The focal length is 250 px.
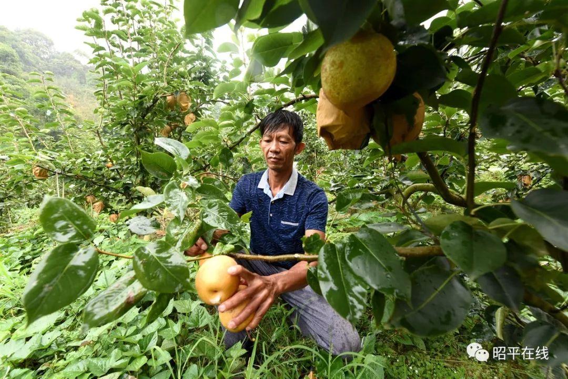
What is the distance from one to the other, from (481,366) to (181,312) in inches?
62.1

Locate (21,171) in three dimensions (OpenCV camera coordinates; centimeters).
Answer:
(-189, -13, 181)

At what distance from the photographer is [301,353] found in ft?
4.29

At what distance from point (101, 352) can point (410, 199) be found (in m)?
2.53

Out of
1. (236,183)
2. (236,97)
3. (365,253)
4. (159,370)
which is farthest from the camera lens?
(236,183)

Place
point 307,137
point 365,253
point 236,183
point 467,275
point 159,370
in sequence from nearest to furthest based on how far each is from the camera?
1. point 467,275
2. point 365,253
3. point 159,370
4. point 236,183
5. point 307,137

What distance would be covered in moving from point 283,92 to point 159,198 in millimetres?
516

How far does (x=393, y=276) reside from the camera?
0.27 metres

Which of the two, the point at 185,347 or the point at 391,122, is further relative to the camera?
the point at 185,347

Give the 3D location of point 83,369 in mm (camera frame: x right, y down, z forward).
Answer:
(-841, 757, 1056)

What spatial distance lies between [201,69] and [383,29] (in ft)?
7.24

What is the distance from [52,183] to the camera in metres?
3.17

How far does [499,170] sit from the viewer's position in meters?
5.30

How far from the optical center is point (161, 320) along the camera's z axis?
1.31 m

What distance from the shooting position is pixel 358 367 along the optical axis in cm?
117

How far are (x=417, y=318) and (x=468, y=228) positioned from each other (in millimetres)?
115

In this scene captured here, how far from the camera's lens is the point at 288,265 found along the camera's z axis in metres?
1.50

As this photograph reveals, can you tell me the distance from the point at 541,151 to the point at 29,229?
4.54m

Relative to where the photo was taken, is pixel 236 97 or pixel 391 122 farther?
pixel 236 97

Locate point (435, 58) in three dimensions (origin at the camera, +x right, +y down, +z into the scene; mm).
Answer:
(179, -155, 298)

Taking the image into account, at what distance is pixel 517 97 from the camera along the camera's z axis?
0.27 m

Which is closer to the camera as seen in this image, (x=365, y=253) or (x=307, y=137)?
(x=365, y=253)

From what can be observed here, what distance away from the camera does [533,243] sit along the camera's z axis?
274 mm
